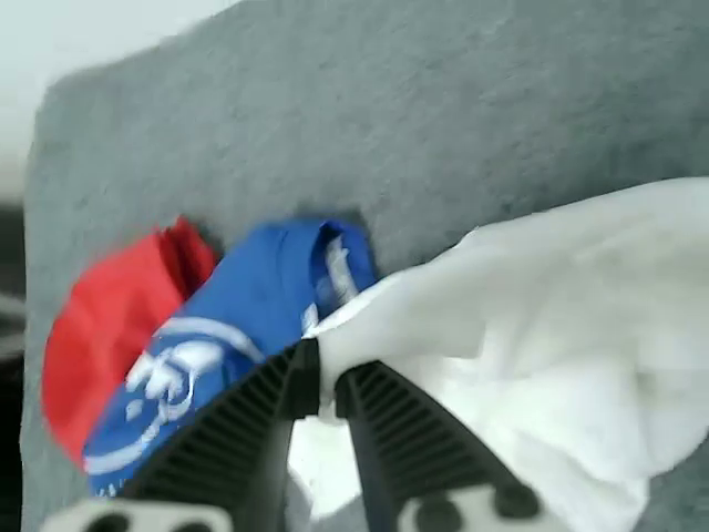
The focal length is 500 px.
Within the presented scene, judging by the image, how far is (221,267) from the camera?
0.316 meters

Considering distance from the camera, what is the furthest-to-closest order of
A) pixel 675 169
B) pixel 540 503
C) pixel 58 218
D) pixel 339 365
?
pixel 58 218 → pixel 675 169 → pixel 339 365 → pixel 540 503

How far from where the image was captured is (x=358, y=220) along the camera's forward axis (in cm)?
32.8

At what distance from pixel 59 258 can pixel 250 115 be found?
0.222 m

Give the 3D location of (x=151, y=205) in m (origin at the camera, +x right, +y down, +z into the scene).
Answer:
(-0.165, -0.050, 0.410)

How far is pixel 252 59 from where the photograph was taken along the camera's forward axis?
392 millimetres

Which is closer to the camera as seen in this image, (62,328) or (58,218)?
(62,328)

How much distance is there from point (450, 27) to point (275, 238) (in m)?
0.177

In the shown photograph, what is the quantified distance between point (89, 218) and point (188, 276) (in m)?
0.147

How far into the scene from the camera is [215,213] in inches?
14.96

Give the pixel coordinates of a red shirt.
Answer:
[106, 321]

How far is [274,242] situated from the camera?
0.310 metres

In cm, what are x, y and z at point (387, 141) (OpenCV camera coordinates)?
(2.3, -8.3, 32.9)

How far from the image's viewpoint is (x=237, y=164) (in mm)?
379

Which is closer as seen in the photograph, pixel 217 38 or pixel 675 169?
pixel 675 169

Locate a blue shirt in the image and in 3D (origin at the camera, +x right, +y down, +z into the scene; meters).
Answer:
[256,321], at (-0.059, 0.034, 0.305)

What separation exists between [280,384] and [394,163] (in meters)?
0.235

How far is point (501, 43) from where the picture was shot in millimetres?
308

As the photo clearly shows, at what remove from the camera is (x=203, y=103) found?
1.331 feet
